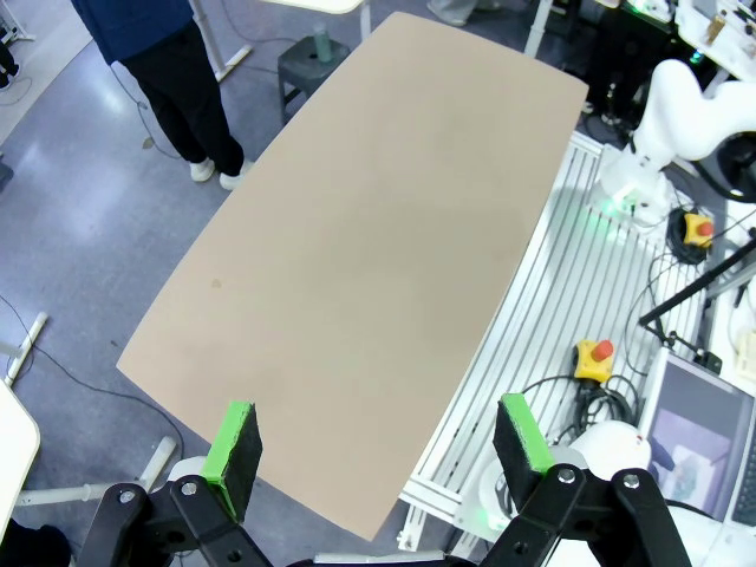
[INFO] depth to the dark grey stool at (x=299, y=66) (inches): 63.9
